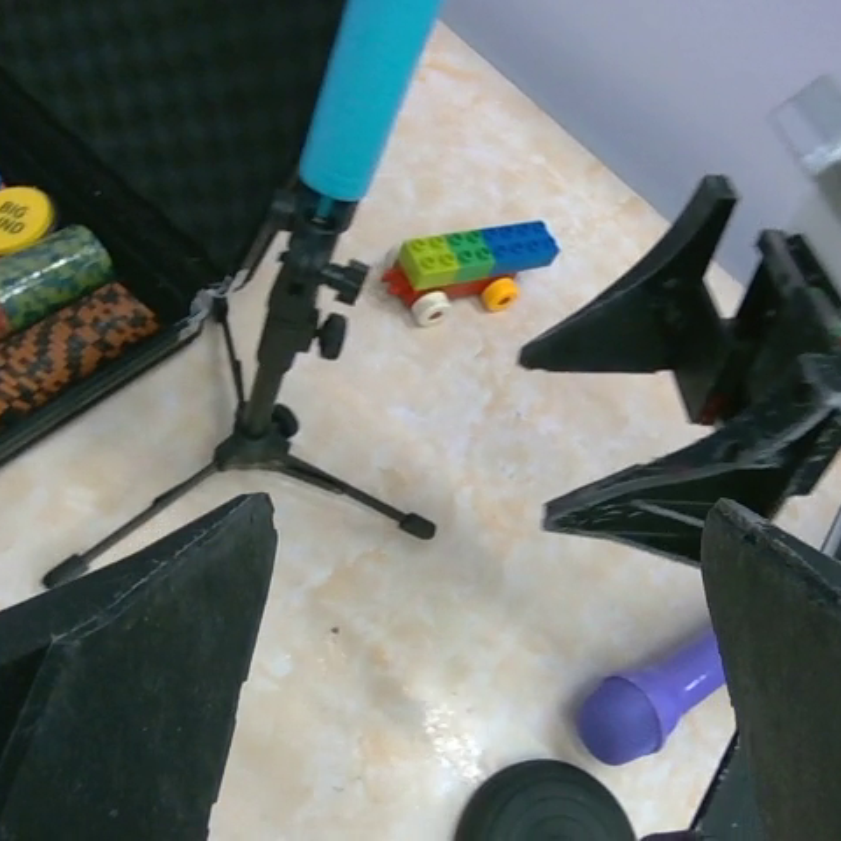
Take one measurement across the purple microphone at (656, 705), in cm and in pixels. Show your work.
Physical size ≈ 4.0 cm
Edge pixels: (637, 668), (671, 733)
Size in the image = sqrt((671 - 637)^2 + (733 - 668)^2) = 73 px
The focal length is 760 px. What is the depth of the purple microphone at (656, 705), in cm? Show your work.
Distance = focal length * physical size / size in the image = 760 * 4.0 / 73 = 41.6 cm
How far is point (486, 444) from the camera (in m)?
0.537
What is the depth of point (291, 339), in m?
0.343
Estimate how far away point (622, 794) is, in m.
0.449
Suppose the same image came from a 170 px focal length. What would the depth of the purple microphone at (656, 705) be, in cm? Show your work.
Distance = focal length * physical size / size in the image = 170 * 4.0 / 73 = 9.3 cm
